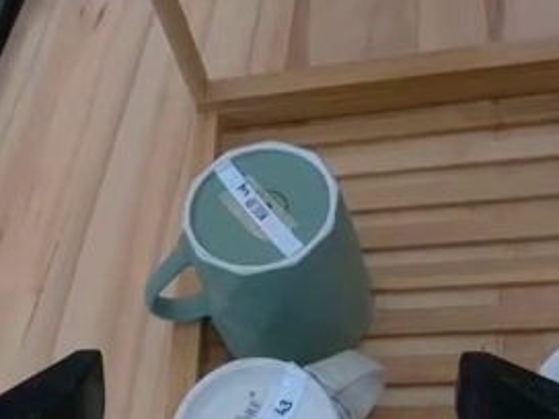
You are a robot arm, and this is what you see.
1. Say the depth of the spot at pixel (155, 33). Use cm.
About 54.3 cm
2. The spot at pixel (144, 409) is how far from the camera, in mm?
About 358 mm
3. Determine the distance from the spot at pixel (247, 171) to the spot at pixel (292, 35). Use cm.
About 22.5 cm
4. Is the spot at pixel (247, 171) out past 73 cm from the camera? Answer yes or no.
No
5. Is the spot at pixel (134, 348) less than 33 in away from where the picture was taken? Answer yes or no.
Yes
